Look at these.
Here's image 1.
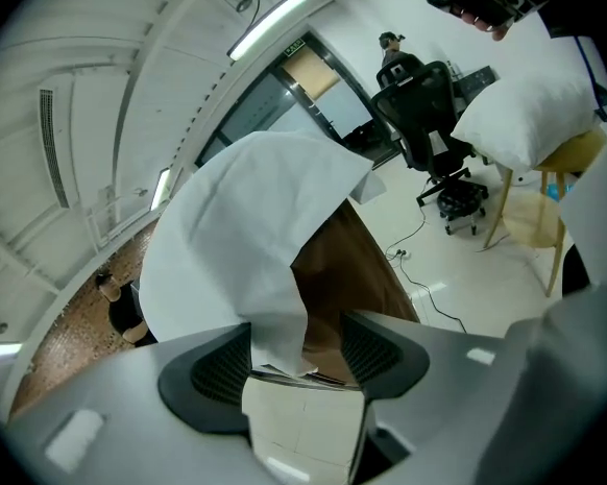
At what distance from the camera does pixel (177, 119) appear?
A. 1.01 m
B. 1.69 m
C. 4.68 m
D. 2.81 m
B
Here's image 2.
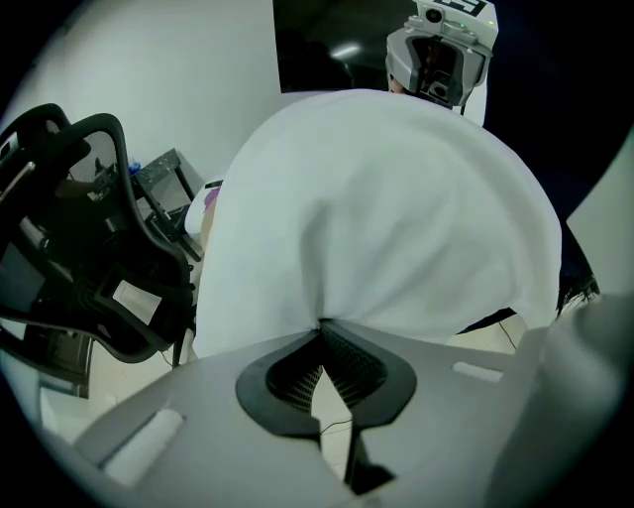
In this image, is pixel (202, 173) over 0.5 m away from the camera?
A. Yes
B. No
A
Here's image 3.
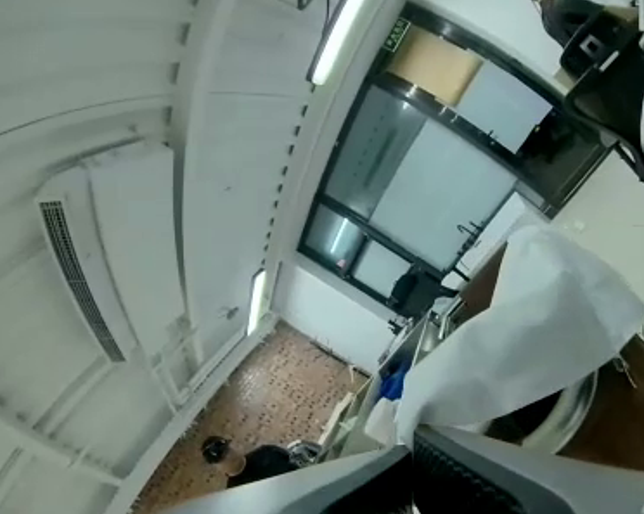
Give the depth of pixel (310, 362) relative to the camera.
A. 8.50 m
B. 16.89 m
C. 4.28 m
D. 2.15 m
C
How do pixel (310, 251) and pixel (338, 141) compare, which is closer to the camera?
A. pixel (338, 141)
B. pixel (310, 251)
A
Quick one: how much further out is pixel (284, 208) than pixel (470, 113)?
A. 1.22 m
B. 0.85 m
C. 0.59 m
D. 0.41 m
A
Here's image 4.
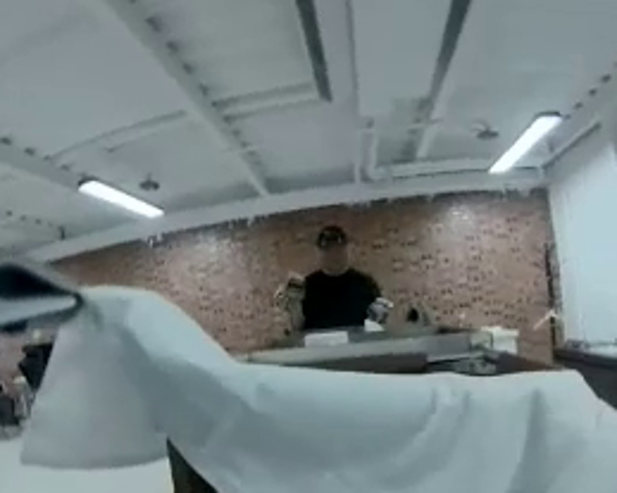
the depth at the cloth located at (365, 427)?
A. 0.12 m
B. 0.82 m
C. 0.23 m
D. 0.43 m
C
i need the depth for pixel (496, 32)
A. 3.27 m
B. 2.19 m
B
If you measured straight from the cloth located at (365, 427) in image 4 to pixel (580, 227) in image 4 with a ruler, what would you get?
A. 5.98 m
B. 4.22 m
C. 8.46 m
B
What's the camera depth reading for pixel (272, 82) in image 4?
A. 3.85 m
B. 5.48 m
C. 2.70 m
C
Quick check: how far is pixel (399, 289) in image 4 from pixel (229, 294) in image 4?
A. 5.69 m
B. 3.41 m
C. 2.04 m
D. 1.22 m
C
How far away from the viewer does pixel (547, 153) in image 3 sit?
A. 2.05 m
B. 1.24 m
A
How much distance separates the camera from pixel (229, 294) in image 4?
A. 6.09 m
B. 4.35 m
B
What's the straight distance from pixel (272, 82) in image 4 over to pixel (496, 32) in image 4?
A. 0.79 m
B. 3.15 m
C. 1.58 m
C
